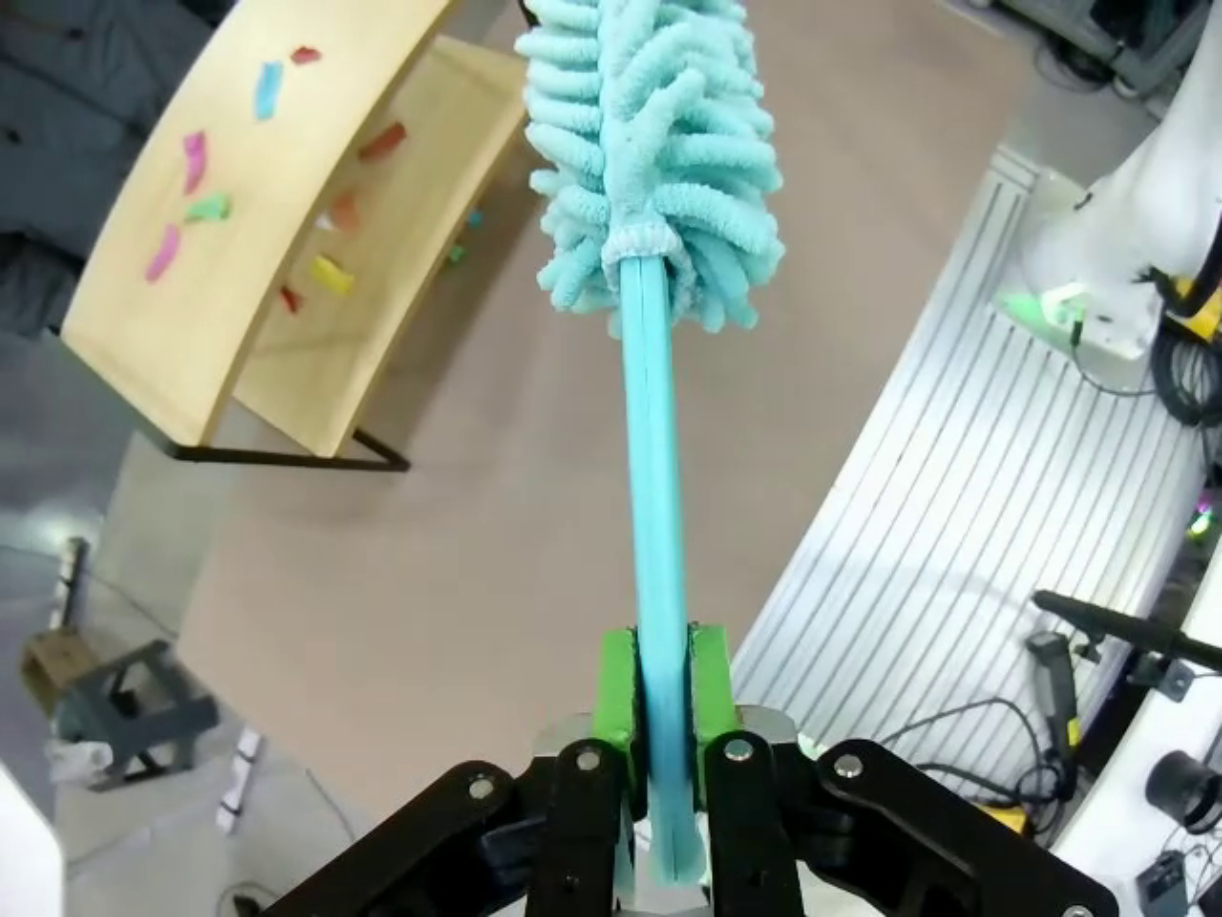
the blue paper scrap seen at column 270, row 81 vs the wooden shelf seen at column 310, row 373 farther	The wooden shelf.
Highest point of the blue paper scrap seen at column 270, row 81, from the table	34 centimeters.
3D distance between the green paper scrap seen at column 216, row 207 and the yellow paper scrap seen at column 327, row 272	18 centimeters.
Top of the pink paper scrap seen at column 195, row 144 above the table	34 centimeters.
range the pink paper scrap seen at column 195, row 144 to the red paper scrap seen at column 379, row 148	20 centimeters.
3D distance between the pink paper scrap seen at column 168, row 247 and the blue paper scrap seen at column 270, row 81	14 centimeters.
